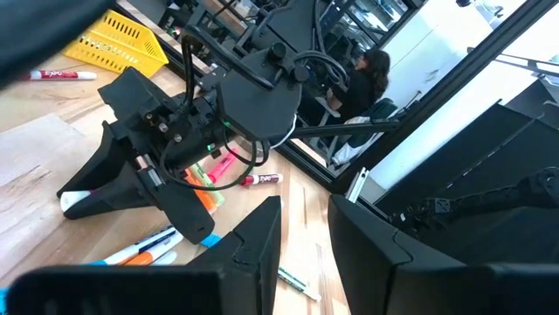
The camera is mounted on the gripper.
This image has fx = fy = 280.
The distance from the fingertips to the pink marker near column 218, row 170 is 14.0 in.
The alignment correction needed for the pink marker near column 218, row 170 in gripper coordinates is 4.3 in to the left and 4.4 in down.
